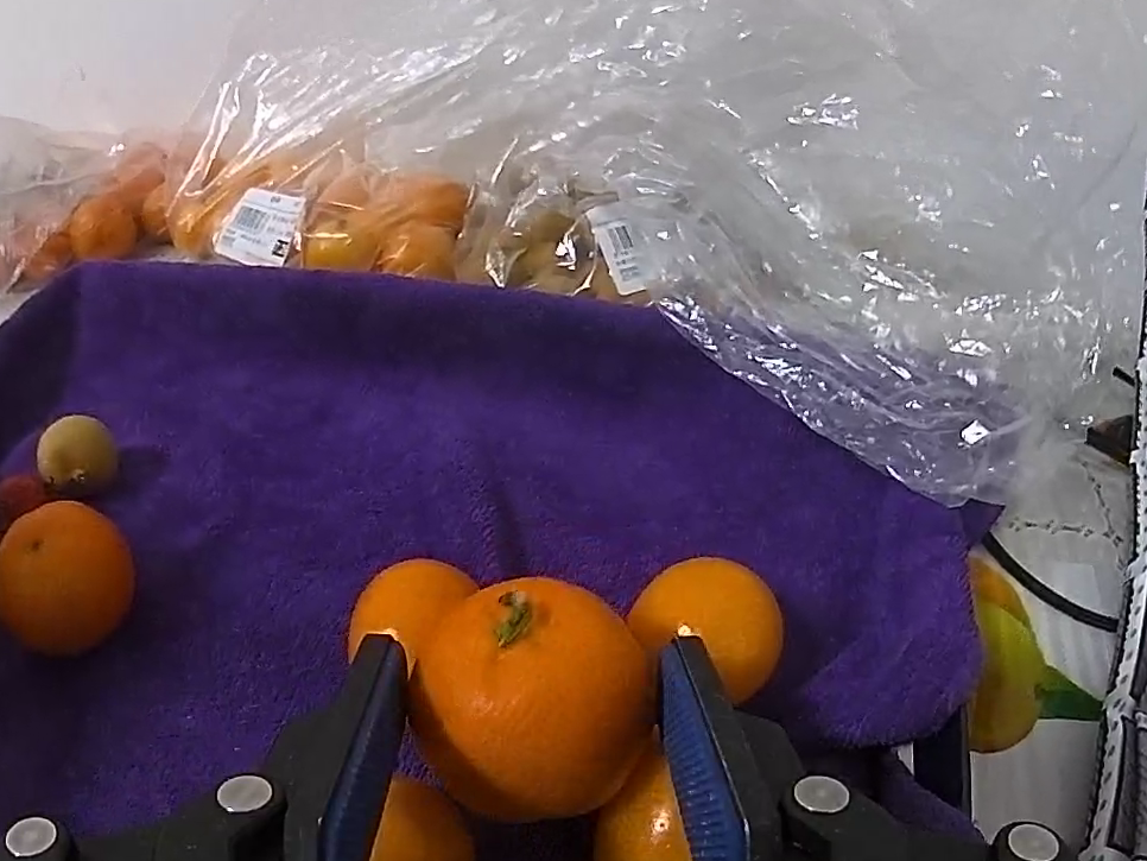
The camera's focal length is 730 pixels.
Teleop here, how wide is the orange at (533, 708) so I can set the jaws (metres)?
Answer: Approx. 0.037 metres.
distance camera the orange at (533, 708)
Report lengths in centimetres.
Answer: Approx. 10.2 centimetres.
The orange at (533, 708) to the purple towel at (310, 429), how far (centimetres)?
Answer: Approx. 15.8 centimetres.
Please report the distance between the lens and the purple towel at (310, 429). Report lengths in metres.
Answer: Approx. 0.233 metres.
